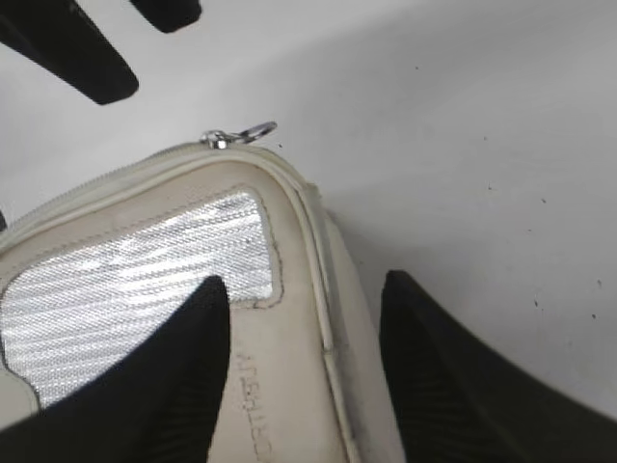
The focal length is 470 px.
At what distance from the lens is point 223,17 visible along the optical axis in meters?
0.326

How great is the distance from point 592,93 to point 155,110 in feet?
0.905

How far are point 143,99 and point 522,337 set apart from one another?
28.5 cm

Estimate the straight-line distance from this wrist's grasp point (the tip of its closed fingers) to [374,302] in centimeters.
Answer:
17.5

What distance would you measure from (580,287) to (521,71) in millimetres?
131

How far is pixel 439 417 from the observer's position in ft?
0.254

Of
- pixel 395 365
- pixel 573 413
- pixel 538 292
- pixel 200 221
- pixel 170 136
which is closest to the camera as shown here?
pixel 573 413

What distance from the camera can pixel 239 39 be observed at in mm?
322

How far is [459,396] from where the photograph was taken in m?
0.069

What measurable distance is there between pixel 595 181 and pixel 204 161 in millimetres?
227

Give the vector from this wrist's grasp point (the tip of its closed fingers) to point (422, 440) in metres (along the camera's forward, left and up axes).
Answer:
(-0.033, -0.022, -0.016)

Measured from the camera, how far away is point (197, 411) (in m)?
0.092

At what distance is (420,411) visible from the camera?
89mm

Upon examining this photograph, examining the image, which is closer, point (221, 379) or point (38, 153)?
point (221, 379)

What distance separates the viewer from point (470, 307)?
0.908ft

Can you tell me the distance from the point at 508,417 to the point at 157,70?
324 millimetres

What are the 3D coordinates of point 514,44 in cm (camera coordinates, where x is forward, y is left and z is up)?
(29.0, -12.4, 10.3)

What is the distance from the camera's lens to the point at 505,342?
0.270 metres

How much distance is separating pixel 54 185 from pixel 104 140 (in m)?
0.048

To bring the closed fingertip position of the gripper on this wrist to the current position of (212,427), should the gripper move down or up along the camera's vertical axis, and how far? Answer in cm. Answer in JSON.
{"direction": "down", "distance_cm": 2.2}

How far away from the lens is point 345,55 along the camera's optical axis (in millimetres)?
308

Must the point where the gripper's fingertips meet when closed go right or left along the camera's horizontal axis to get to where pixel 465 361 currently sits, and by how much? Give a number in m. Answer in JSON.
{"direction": "right", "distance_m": 0.027}

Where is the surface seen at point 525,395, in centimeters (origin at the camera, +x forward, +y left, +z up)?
(6.9, -3.1, -2.6)

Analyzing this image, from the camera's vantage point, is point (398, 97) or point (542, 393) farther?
point (398, 97)

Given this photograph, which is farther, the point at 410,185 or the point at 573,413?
the point at 410,185

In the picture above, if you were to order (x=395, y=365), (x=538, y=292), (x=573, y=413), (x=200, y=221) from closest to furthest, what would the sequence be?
(x=573, y=413) < (x=395, y=365) < (x=200, y=221) < (x=538, y=292)

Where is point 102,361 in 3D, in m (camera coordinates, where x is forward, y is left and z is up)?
(0.176, 0.077, -0.054)
